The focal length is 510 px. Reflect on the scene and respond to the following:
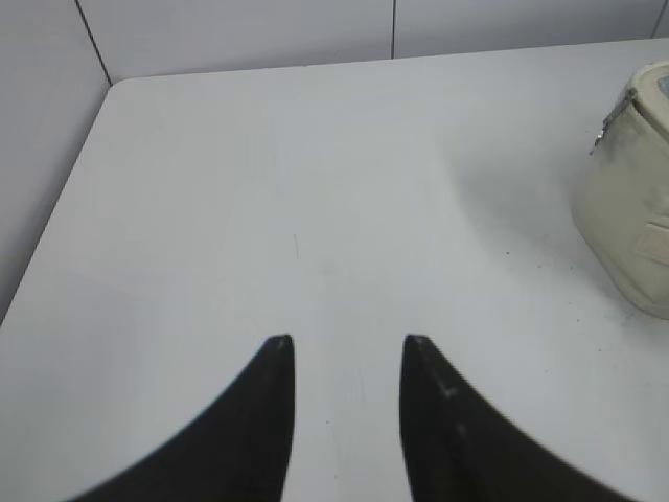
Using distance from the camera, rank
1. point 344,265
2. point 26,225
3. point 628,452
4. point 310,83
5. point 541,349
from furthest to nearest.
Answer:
point 310,83
point 26,225
point 344,265
point 541,349
point 628,452

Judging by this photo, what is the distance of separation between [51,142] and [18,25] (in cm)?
12.0

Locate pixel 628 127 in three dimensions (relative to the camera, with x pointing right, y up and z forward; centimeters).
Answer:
(21.3, 7.7, 37.6)

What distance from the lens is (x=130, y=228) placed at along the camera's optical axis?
1.665ft

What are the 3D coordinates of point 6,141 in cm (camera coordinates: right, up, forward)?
(-31.3, 8.8, 49.6)

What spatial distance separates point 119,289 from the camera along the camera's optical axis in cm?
45.5

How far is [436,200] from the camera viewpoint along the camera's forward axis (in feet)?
1.685

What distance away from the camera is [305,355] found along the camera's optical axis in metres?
0.399

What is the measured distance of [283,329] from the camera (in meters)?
0.416

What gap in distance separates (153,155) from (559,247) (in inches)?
17.31

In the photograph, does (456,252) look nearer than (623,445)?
No

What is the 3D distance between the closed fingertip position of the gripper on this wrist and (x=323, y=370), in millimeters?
278

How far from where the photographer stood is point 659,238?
14.63 inches

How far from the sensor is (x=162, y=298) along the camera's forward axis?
44.5cm

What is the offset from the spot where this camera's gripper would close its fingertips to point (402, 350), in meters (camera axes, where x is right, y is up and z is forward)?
(0.050, -0.054, 0.275)

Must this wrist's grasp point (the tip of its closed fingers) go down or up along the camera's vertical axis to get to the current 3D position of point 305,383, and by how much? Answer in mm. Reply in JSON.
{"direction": "down", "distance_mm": 75}

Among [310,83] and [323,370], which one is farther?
[310,83]

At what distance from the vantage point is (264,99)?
2.164 ft

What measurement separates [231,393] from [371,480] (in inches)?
10.98

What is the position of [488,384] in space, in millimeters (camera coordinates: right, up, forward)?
(112, -109, 375)

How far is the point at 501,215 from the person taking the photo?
49.4 centimetres

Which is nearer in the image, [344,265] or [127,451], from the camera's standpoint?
[127,451]

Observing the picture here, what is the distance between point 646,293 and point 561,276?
0.204 ft

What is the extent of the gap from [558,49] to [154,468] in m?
0.769

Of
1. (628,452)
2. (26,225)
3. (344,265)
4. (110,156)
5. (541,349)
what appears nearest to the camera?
(628,452)

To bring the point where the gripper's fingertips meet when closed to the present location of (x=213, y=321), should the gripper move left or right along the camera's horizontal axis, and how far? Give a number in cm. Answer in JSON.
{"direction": "left", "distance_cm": 10.3}

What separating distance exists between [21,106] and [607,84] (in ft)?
2.180
